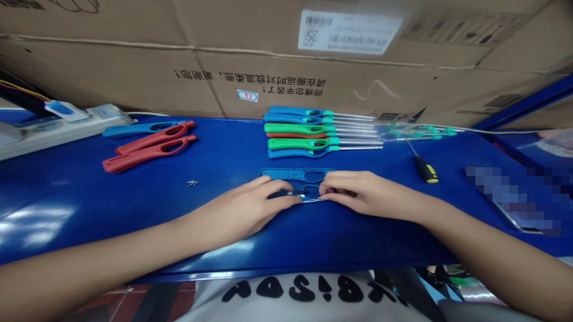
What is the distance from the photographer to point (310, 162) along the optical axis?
0.301m

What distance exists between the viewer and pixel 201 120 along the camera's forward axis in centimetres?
36.9

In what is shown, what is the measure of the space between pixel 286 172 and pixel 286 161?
3.5 cm

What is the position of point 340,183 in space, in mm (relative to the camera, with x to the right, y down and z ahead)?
(67, 40, 197)

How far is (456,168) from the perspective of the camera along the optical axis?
1.053 ft

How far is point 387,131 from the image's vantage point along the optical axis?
1.248 ft

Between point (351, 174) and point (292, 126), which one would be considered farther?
point (292, 126)

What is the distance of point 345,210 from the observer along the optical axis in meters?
0.224

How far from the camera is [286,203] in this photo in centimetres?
18.9

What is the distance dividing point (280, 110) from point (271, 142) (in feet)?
0.377

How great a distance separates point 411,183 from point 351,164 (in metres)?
0.123

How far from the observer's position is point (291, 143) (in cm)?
29.0

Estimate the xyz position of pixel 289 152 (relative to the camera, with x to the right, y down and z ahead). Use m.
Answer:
(-0.004, -0.023, 0.294)

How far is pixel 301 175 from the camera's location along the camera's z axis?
0.274 meters

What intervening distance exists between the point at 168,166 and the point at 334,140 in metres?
0.337

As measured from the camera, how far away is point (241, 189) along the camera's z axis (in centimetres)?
18.7

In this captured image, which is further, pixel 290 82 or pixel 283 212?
pixel 290 82

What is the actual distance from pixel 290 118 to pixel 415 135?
0.339 m

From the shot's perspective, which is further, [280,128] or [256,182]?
[280,128]

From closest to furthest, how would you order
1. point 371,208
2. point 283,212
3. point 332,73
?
point 371,208 → point 283,212 → point 332,73

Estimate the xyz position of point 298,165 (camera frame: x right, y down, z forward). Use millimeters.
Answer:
(14, 13, 290)

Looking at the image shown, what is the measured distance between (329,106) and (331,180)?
26.0 cm

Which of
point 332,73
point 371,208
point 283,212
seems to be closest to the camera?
point 371,208
